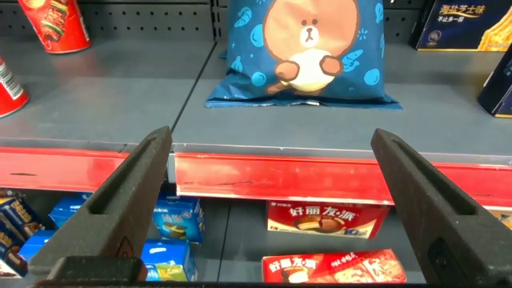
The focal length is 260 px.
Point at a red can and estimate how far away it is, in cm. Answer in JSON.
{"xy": [54, 15], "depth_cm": 36.4}
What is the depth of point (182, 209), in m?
0.529
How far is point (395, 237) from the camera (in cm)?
61.1
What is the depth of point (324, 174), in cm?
23.1
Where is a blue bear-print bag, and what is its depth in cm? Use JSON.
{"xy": [305, 58], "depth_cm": 24.6}
